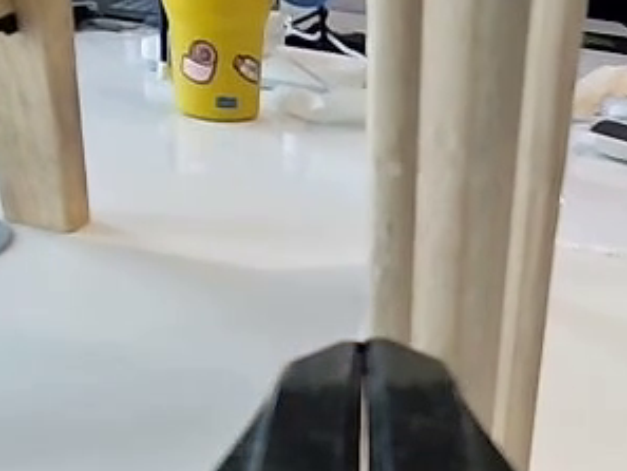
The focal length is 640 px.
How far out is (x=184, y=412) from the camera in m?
0.201

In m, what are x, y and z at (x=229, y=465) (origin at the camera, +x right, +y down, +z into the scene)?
(-0.010, 0.026, 0.069)

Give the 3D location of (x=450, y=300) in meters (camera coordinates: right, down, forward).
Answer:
(0.027, 0.013, 0.124)

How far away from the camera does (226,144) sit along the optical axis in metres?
0.476

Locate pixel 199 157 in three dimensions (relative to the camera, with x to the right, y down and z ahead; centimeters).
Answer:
(-7.5, -5.0, 44.4)

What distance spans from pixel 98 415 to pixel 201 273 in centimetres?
10.5

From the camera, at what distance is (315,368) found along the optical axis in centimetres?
8.7

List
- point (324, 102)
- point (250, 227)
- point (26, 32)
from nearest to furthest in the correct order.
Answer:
point (26, 32)
point (250, 227)
point (324, 102)

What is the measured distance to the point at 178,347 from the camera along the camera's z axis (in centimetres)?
23.6

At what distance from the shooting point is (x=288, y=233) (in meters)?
0.342

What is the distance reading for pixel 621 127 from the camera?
0.574m

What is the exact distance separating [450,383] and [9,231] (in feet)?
0.913

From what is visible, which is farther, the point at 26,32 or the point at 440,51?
the point at 26,32

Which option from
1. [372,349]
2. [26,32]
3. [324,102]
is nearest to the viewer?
[372,349]

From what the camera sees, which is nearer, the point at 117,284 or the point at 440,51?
the point at 440,51

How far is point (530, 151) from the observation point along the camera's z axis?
115mm

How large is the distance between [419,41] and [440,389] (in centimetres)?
6.3

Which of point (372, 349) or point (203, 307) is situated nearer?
point (372, 349)

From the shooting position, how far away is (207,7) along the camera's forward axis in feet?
1.645

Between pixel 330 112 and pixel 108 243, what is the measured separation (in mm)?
305

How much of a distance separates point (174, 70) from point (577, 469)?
1.453 feet

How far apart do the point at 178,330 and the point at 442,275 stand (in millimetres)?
148

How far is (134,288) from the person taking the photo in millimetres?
275
